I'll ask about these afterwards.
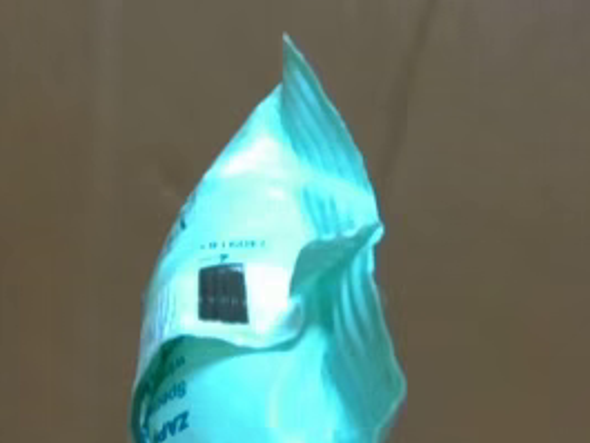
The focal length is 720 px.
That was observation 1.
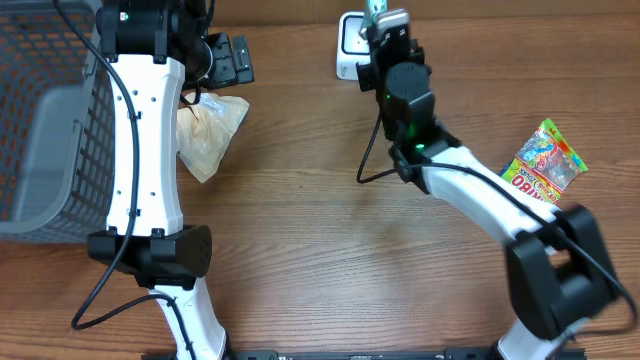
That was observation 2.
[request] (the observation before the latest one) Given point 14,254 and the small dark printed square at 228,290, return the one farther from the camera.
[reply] Point 14,254
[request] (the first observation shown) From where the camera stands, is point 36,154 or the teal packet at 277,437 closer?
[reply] The teal packet at 277,437
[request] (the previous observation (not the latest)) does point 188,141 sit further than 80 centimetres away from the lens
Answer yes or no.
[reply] No
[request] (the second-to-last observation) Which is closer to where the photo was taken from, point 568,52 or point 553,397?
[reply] Point 568,52
